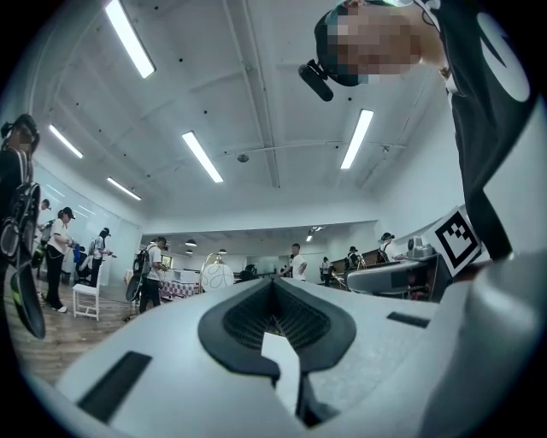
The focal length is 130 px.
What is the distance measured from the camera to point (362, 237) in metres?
3.924

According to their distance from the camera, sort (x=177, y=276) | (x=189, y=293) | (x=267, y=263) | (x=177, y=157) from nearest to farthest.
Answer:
(x=189, y=293) → (x=177, y=276) → (x=177, y=157) → (x=267, y=263)

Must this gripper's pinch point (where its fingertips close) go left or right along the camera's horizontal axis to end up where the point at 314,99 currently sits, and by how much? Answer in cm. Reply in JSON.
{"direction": "right", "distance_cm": 68.5}

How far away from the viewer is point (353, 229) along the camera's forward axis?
448.8cm

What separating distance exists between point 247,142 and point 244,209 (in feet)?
5.793

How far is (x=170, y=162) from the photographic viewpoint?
111.73 inches

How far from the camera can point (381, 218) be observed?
2.946 m

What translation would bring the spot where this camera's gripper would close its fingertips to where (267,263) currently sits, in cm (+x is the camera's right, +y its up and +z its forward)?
(-18.2, -184.5, 487.7)

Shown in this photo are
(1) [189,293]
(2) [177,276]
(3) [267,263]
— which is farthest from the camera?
(3) [267,263]

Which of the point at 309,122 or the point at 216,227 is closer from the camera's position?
the point at 309,122

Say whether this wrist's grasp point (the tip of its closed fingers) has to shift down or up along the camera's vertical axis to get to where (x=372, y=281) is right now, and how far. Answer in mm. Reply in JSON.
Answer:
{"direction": "down", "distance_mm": 45}

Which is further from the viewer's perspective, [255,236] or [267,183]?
[255,236]

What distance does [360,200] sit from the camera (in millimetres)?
3233

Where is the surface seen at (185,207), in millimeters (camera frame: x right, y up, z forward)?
(-2980, 316, 3911)

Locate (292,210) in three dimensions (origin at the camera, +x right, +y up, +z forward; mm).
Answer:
(543, 156, 3385)

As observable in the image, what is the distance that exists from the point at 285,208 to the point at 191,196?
10.788ft

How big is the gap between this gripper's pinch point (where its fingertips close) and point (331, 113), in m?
2.769

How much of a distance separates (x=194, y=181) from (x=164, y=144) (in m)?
1.491

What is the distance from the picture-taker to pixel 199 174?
340.3 cm

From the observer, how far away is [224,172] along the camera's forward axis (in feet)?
10.917

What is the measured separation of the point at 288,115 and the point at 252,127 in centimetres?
73.7

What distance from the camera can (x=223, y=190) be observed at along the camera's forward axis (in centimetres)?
392.6

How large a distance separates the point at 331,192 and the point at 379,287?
3.722 metres

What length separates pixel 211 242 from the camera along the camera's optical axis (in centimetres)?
547.9

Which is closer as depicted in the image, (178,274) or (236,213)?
(178,274)

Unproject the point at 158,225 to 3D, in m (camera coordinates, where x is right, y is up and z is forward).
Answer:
(-4.154, -0.320, 3.804)

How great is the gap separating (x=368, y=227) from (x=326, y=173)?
2.288m
